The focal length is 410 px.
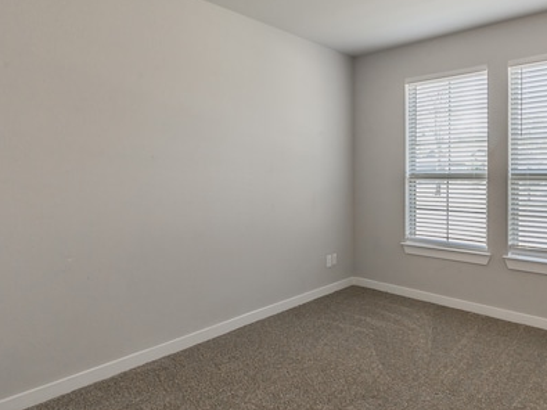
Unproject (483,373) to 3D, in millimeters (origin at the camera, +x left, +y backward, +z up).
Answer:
(-1377, -2590, -1093)

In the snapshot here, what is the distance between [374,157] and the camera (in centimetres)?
439

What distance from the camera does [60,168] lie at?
8.60ft

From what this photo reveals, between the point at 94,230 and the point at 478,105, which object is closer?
the point at 94,230

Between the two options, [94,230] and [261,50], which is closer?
[94,230]

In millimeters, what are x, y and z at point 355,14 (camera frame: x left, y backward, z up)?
(-687, -3275, 1591)

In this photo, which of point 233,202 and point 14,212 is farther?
point 233,202

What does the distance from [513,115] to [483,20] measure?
2.85 ft

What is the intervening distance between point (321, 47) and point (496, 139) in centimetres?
196

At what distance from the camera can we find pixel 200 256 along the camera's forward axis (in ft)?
10.9

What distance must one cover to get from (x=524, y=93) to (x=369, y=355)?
249cm

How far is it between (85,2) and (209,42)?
89 cm

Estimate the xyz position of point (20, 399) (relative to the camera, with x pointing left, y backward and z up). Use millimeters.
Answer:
(1359, -2560, -1054)

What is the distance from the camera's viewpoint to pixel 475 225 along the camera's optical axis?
3.62 meters

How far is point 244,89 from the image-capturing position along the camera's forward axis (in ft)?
11.5

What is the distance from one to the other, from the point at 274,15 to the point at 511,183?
250cm

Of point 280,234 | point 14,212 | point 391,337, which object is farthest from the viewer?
point 280,234

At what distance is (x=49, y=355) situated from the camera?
2662 millimetres

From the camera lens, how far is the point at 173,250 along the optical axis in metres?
3.17

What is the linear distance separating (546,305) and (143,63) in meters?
3.62

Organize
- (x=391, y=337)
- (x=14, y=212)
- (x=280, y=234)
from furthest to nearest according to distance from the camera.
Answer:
(x=280, y=234) → (x=391, y=337) → (x=14, y=212)

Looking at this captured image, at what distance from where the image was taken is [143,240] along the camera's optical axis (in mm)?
3006

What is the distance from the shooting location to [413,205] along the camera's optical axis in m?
4.12
